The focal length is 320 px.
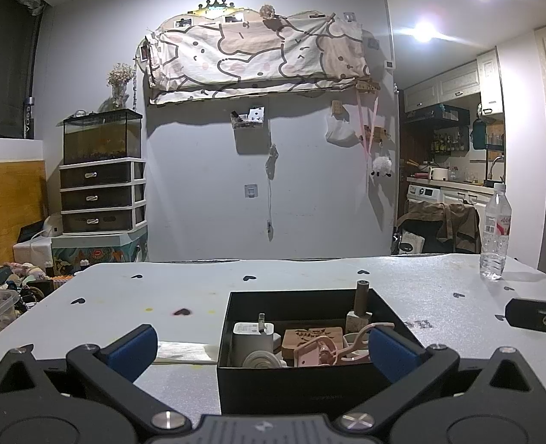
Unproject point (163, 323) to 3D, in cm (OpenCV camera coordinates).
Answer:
(-16.8, 15.3, 45.5)

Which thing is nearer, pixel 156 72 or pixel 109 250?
pixel 109 250

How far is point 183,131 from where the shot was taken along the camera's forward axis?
1304 mm

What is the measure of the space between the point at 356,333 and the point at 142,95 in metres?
1.307

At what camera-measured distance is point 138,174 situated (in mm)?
1227

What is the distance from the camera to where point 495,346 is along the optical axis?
1.159ft

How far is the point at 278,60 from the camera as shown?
124.2 cm

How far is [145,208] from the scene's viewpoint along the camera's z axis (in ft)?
4.409

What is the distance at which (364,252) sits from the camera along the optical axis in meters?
1.432

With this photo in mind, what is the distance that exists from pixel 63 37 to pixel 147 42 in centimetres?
50.5

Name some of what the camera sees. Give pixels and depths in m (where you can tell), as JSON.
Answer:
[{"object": "upright dark cylinder", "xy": [361, 300], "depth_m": 0.392}, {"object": "white table", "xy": [178, 292], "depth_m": 0.579}, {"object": "brown wooden coaster", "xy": [308, 334]}, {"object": "white plug adapter", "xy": [253, 339], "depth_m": 0.330}, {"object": "black open box", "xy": [264, 386], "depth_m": 0.244}]

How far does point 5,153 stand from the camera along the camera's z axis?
0.962 meters

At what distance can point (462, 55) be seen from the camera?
196.5 cm

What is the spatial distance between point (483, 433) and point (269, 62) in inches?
55.02

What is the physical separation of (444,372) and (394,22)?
2.316 metres

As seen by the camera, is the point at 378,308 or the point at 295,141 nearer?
the point at 378,308

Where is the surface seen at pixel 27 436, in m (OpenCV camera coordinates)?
(-0.048, 0.040, 0.037)

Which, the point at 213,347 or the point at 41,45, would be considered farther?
the point at 41,45
